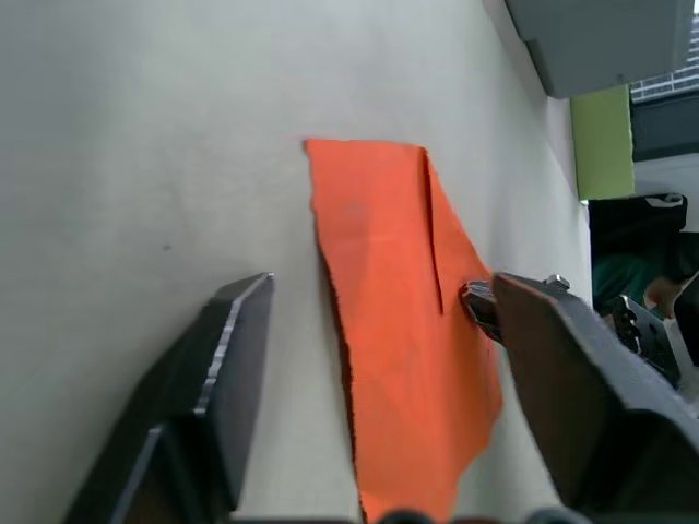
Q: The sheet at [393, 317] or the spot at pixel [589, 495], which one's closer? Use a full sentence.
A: Looking at the spot at pixel [589, 495] and the sheet at [393, 317], what sits nearer the lens is the spot at pixel [589, 495].
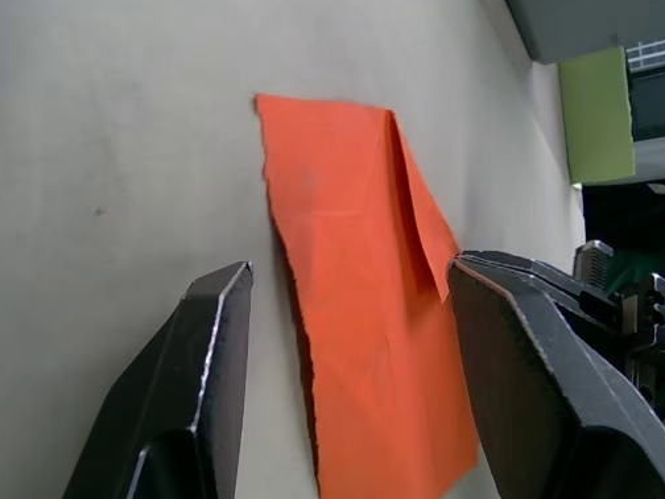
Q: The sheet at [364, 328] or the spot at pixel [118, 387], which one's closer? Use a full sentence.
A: Looking at the spot at pixel [118, 387] and the sheet at [364, 328], what sits nearer the lens is the spot at pixel [118, 387].
